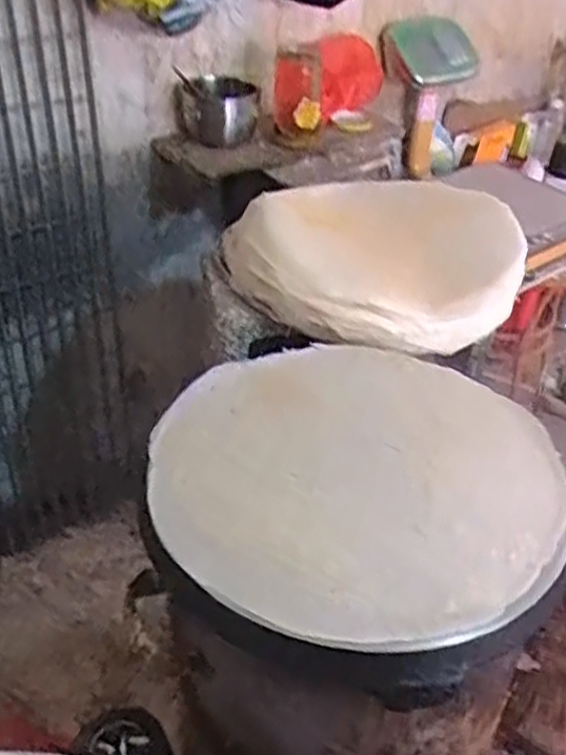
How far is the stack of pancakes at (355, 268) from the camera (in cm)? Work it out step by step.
Opposite edges: (221, 254), (525, 272)
Actual size ≈ 40.7 cm
Size in pixels = √((525 - 221)² + (272 - 254)²) = 305 px
Focal length ≈ 790 px
Depth = focal length · actual size / size in pixels = 790 · 40.7 / 305 = 105.4 cm
